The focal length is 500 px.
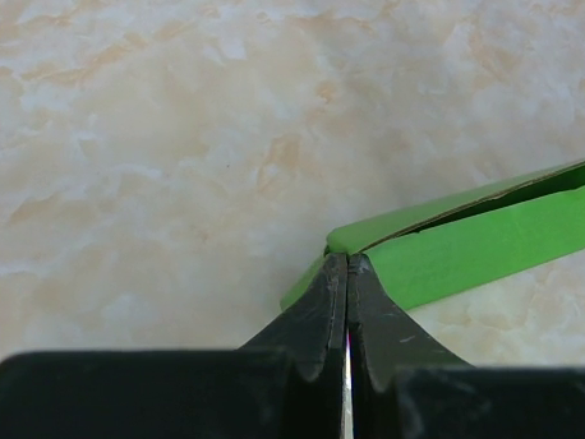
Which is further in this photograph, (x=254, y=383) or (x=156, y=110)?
(x=156, y=110)

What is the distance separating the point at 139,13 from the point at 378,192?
0.16m

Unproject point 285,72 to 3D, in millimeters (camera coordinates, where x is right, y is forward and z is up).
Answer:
(-4, 277, 82)

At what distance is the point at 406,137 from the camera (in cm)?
27.9

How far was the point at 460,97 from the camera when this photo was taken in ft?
0.98

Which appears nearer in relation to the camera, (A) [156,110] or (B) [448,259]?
(B) [448,259]

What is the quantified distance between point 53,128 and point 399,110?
0.18 m

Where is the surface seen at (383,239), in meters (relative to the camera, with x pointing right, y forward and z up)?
(0.029, 0.156, -0.006)

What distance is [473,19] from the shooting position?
1.080ft

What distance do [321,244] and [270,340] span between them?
0.16 meters

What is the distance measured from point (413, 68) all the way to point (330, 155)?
3.48 inches

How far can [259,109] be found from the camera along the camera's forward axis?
0.866 feet

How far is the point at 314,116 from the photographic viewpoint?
27.0 cm

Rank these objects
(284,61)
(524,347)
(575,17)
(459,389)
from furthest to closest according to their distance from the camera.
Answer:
(575,17) > (284,61) > (524,347) > (459,389)

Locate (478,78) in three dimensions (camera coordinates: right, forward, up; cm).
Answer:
(12.0, 31.0, 9.2)

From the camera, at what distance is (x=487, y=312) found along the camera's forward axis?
25.0 cm

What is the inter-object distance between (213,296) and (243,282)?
1.4 cm

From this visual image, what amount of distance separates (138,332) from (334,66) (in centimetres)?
17.6

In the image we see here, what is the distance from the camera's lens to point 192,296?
0.22 meters

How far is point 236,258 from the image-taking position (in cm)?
23.2

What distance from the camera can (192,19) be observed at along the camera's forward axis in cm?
27.5

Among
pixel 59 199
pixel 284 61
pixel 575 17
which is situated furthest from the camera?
pixel 575 17
